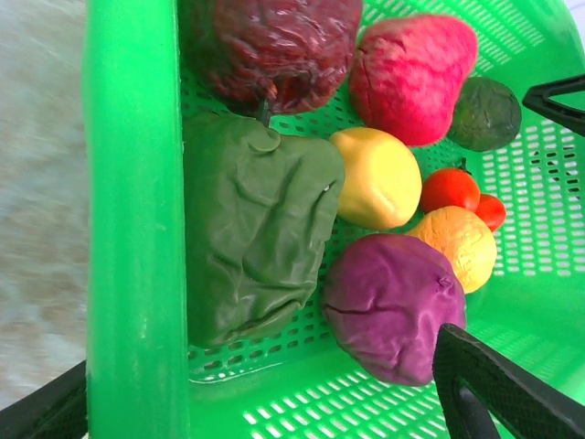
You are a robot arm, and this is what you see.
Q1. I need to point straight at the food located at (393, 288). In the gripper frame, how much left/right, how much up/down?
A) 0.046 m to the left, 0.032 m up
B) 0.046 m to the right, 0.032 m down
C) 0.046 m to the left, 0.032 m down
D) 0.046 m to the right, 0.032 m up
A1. B

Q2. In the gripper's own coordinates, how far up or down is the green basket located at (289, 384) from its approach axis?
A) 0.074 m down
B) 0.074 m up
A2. A

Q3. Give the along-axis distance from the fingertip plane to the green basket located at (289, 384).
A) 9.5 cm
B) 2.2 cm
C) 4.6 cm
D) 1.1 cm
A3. C

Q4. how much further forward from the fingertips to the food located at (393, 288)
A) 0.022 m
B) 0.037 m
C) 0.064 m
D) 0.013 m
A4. C

